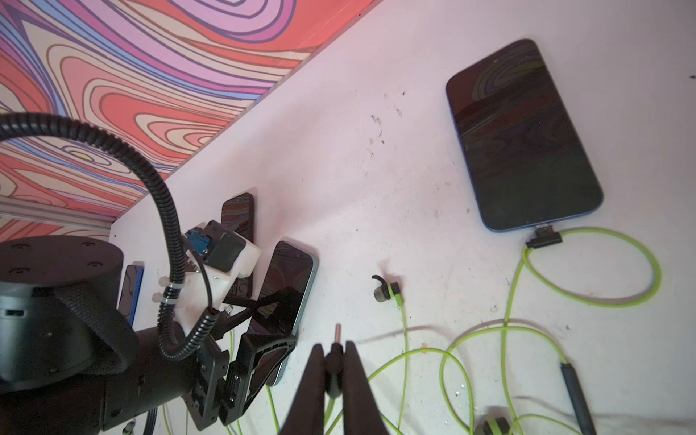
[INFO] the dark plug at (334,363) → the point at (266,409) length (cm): 27.3
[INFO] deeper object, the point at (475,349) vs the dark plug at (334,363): point at (475,349)
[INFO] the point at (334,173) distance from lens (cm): 30.6
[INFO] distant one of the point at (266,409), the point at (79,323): point at (266,409)
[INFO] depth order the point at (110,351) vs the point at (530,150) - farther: point at (530,150)
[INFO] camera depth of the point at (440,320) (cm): 20.8
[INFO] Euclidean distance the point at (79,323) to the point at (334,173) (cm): 24.6
